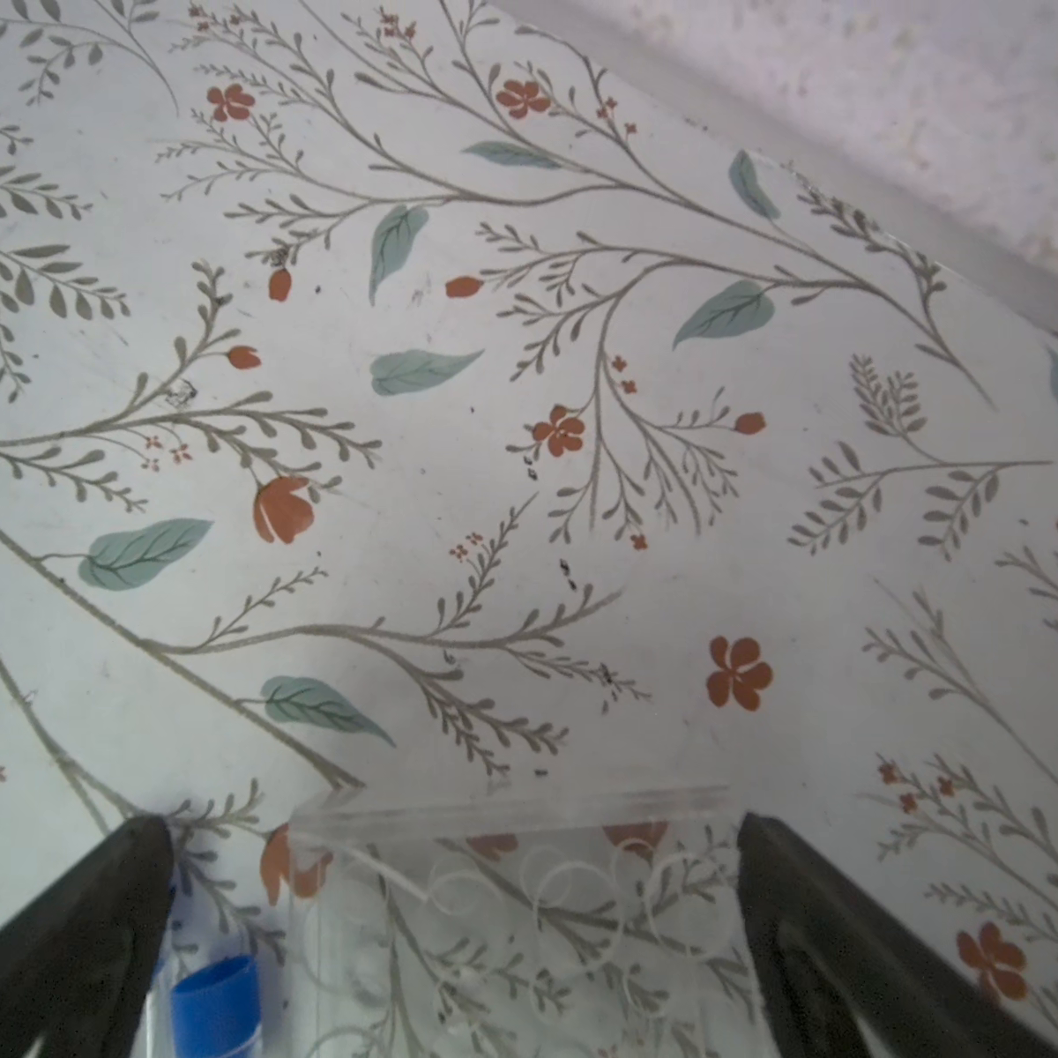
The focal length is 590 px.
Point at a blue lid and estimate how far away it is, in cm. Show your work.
Position in the image: (212, 1001)
Edge pixels: (171, 1013), (259, 1003)
Span in pixels = sqrt((259 - 171)^2 + (1013 - 1003)^2) = 89 px
True span ≈ 1.6 cm
Depth = focal length * true span / span in pixels = 590 * 1.6 / 89 = 10.6 cm
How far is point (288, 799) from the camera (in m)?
0.130
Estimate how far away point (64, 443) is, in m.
0.151
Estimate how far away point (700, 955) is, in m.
0.125
